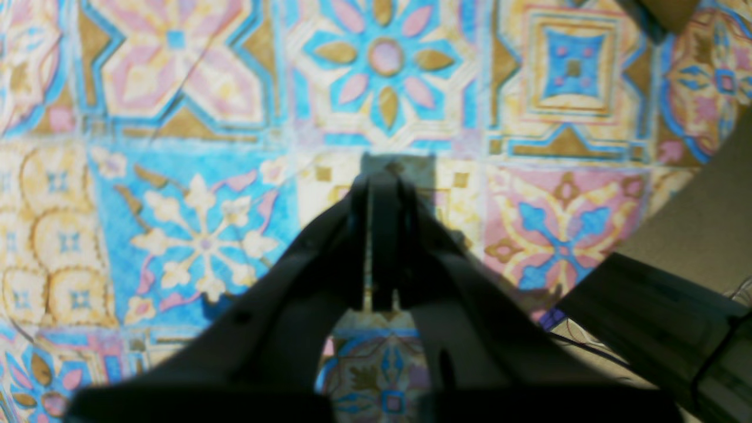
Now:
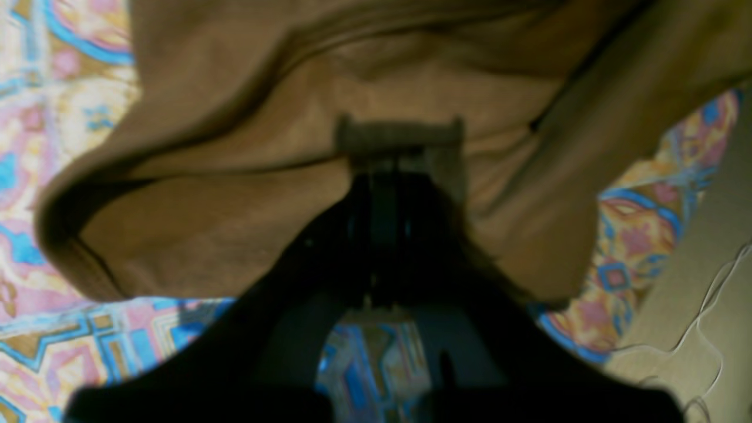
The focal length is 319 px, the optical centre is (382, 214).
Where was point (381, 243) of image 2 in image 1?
moved
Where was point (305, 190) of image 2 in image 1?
out of view
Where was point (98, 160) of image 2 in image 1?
out of view
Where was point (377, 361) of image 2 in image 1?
[498, 84]
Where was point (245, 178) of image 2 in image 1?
out of view
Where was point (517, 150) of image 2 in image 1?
out of view
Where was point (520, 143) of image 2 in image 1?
out of view
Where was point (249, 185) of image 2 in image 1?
out of view
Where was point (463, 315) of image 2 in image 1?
on the gripper
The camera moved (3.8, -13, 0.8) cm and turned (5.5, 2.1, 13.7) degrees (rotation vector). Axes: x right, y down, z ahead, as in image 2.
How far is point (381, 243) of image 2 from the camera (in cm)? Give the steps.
Match in image 1: it moved, so can't triangulate
Estimated depth: about 9.5 cm
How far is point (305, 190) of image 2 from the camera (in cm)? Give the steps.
Match in image 1: out of view, so can't triangulate
Estimated depth: about 13.0 cm
